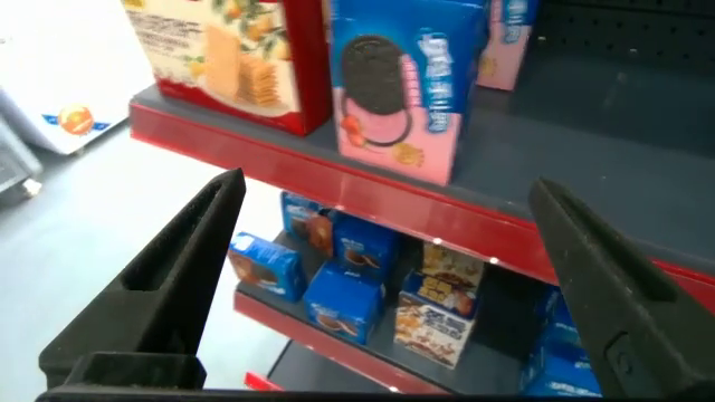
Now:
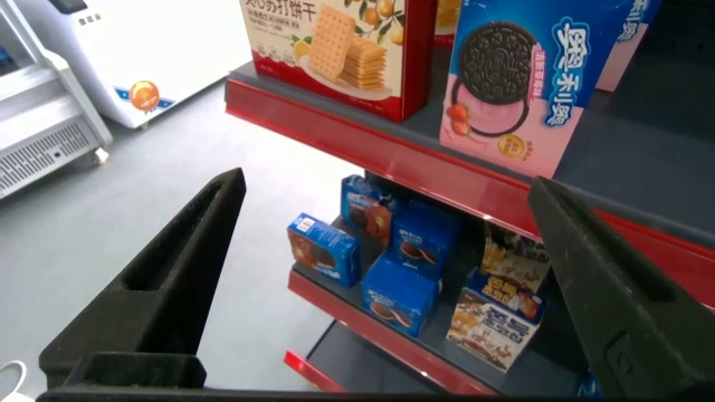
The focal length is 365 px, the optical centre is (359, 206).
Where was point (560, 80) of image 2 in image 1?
[430, 89]
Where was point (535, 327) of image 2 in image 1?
[470, 323]
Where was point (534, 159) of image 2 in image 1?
[427, 165]
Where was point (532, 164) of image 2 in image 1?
[427, 170]
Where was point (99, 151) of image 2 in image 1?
[29, 182]
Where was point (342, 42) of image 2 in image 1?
[232, 61]
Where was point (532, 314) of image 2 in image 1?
[466, 310]
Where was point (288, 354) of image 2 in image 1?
[249, 375]
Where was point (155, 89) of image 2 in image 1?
[88, 112]
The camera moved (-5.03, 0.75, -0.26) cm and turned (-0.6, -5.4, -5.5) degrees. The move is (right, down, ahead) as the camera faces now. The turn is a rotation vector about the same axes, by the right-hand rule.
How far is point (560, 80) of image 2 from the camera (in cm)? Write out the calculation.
Same point in image 1: (430, 89)
Lens distortion: small
With the camera's turn undone = (430, 89) rotated by (0.6, 5.4, 5.5) degrees = (478, 91)
Shift in x = 478 - 560 = -82 px
Pixels from centre = 478 - 359 = 119 px
Depth = (focal length * move right - pixels from centre * move ahead) / shift = (365 * (-5.03) - 119 * (-0.26)) / (-82) = (-1835.95 - (-30.94)) / (-82) = -1805.01 / (-82) = 22.0 cm
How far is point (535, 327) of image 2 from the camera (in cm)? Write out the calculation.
Same point in image 1: (470, 323)
Lens distortion: small
With the camera's turn undone = (470, 323) rotated by (0.6, 5.4, 5.5) degrees = (496, 335)
Shift in x = 496 - 535 = -39 px
Pixels from centre = 496 - 359 = 137 px
Depth = (focal length * move right - pixels from centre * move ahead) / shift = (365 * (-5.03) - 137 * (-0.26)) / (-39) = (-1835.95 - (-35.62)) / (-39) = -1800.33 / (-39) = 46.2 cm
